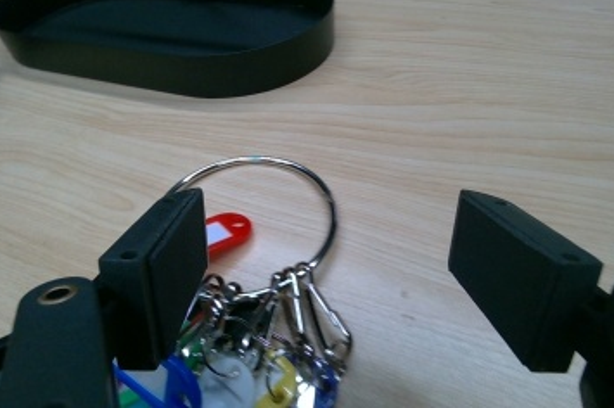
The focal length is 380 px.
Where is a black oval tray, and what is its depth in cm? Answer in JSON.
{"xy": [223, 44], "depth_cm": 29.2}
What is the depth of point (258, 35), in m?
0.299
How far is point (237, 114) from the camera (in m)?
0.231
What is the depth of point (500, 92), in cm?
22.9
